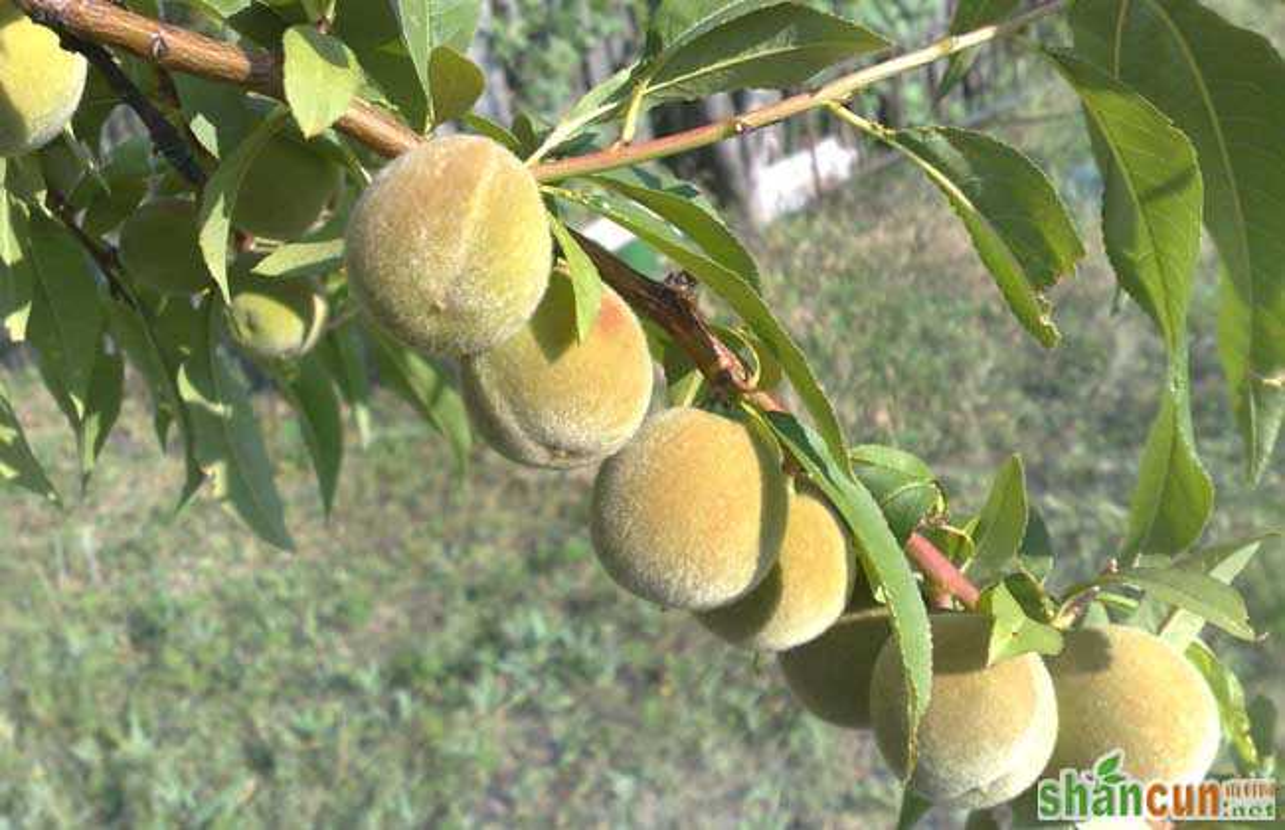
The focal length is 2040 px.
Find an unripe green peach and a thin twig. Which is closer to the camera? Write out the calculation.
Unripe green peach: at (451, 246), depth ≈ 42.9 cm
Thin twig: at (141, 109), depth ≈ 51.4 cm
Compare the depths: 42.9 < 51.4
Closer: unripe green peach
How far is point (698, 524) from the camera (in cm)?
46.9
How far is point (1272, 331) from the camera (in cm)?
47.8
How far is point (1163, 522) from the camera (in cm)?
54.7
